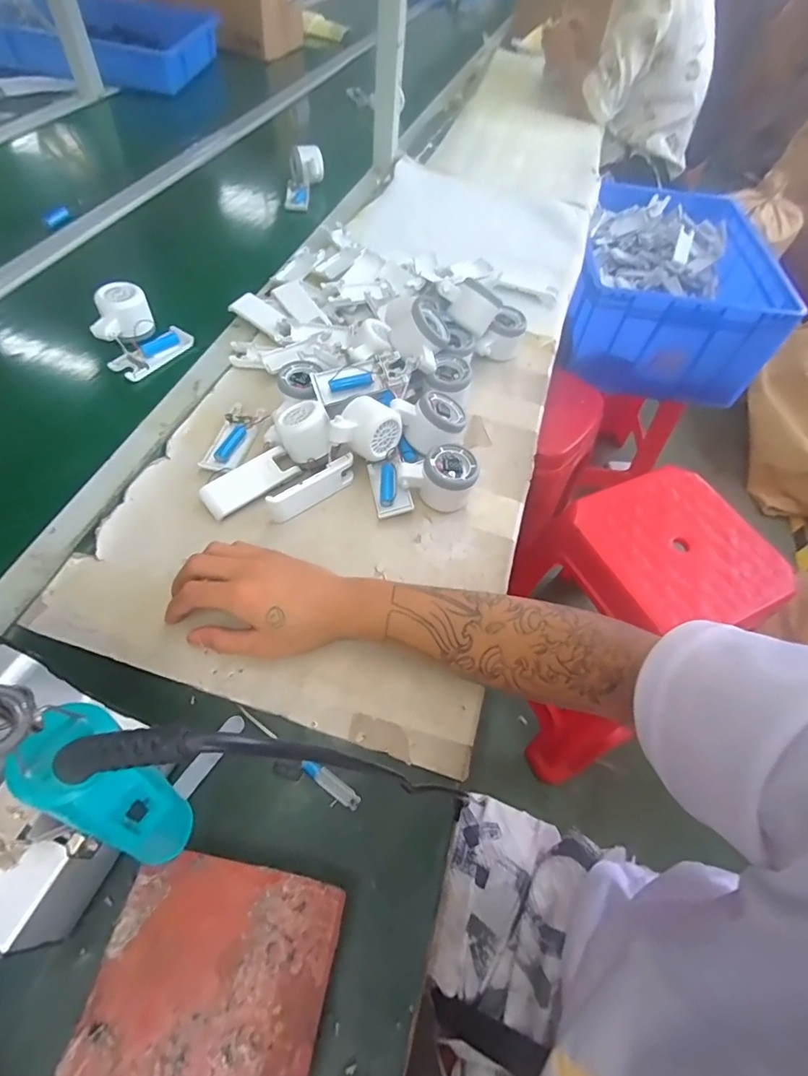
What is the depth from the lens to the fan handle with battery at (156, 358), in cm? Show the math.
Edges: (107, 367), (194, 343)
Real span across the line of sight ≈ 11.5 cm
Span in the image = √((194 − 107)² + (367 − 343)²) = 90 px
Focal length ≈ 500 px
Depth = focal length × real span ÷ span in the image = 500 × 11.5 ÷ 90 = 63.9 cm
